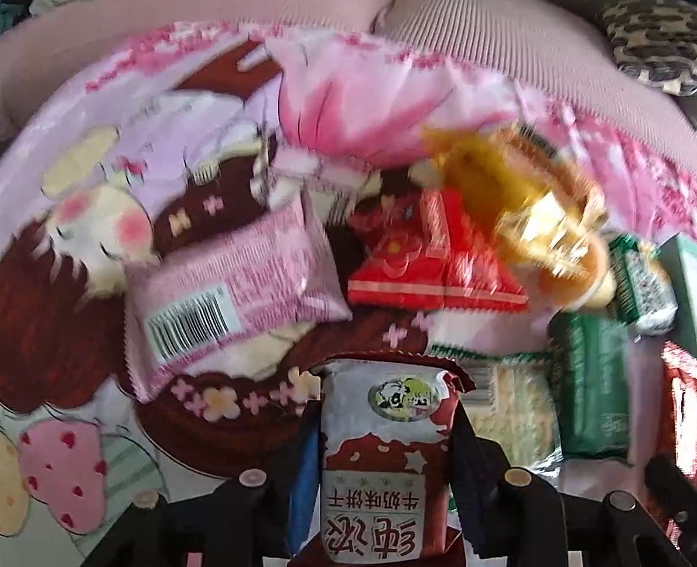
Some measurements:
Who is nearer to the camera, the brown-and-white biscuit packet at (385, 462) or point (373, 343)?
the brown-and-white biscuit packet at (385, 462)
Point (345, 80) further away than the cartoon blanket at (89, 280)?
yes
Tell me the distance from the viewpoint to the red triangular packet at (429, 262).
137 millimetres
The brown-and-white biscuit packet at (385, 462) is how far from the pink packet at (229, 298)?
85 millimetres
